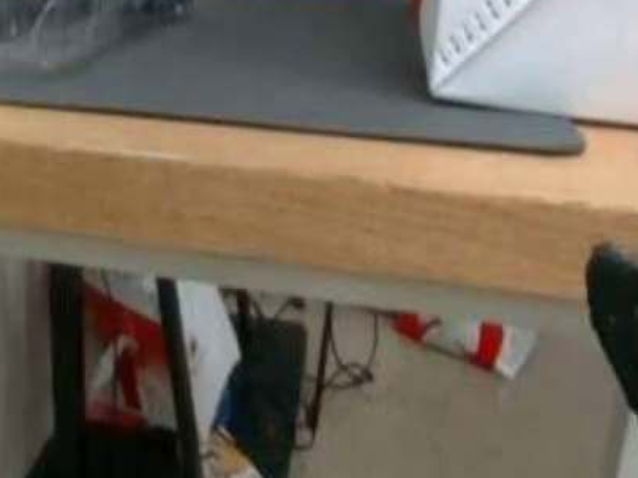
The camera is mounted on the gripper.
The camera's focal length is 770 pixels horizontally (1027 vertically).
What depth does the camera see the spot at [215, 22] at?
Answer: 403 mm
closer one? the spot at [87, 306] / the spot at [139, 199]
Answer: The spot at [139, 199]
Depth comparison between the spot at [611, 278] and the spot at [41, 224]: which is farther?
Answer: The spot at [41, 224]
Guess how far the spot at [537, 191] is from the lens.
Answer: 209 mm
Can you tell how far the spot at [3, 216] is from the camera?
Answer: 219 mm
